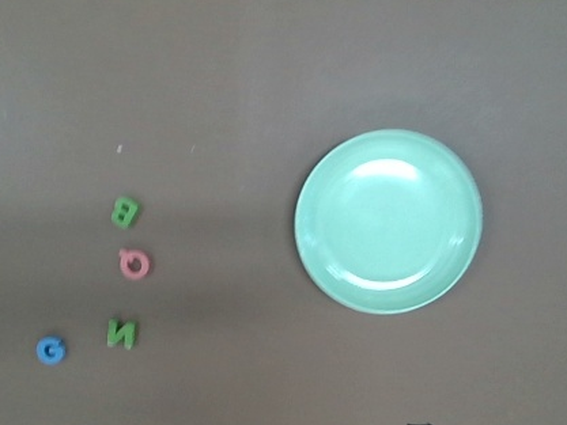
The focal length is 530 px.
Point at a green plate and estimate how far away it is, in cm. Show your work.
Position in the image: (389, 207)
Edges: (295, 222), (480, 222)
Span in pixels = 480 − 295 = 185 px
True span ≈ 19.8 cm
Distance from the camera = focal length × true span ÷ span in pixels = 530 × 19.8 ÷ 185 = 56.7 cm
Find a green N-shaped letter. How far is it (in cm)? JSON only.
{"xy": [121, 333], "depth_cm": 61.4}
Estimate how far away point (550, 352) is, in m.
0.604
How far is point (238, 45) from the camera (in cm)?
56.4
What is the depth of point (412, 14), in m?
0.553
